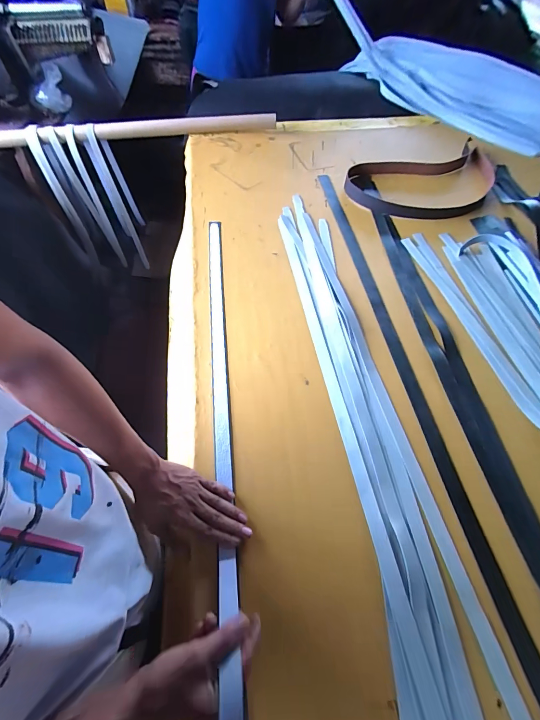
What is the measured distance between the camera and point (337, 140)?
1.066 m

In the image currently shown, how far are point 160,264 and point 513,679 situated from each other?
1.773 metres

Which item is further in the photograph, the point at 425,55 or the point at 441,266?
the point at 425,55

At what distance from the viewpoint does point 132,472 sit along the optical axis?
0.463 meters

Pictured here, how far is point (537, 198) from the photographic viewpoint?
0.881 meters

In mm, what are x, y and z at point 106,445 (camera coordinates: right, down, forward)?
(-217, 114, 442)

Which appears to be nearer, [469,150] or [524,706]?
[524,706]

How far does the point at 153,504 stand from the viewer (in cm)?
46.4

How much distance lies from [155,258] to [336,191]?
1.090 meters

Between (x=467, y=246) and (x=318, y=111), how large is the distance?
2.303ft

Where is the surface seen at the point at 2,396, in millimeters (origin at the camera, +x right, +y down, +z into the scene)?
(-206, 28, 256)

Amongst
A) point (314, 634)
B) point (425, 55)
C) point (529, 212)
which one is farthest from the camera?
point (425, 55)

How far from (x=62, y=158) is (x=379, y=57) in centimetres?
113.0

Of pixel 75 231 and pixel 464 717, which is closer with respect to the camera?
pixel 464 717

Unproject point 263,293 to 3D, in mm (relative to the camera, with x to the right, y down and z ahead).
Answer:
(-14, -147, 731)

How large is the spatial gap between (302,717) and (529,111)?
1645 mm

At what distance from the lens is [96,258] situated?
1.391 meters

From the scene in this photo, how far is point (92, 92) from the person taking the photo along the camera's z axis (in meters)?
1.484

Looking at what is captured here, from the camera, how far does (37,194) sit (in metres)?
1.158

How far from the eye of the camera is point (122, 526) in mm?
387

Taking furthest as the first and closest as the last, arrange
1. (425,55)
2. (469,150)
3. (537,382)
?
(425,55) → (469,150) → (537,382)

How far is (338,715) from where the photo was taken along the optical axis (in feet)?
1.290

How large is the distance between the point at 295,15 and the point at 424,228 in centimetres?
117.5
